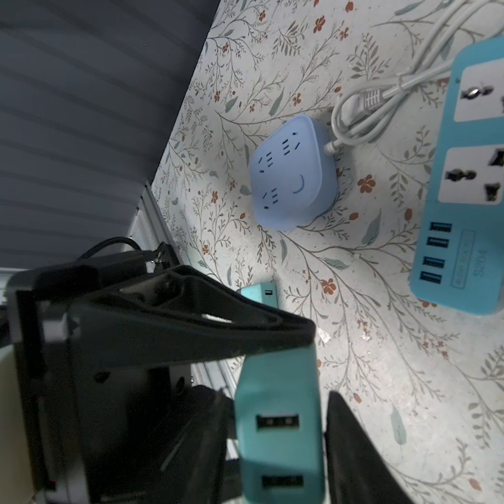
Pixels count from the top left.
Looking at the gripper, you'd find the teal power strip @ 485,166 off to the right in this shot.
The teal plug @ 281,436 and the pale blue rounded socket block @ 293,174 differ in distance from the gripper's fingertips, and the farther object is the pale blue rounded socket block.
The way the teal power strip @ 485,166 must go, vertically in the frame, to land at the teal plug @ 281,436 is down.
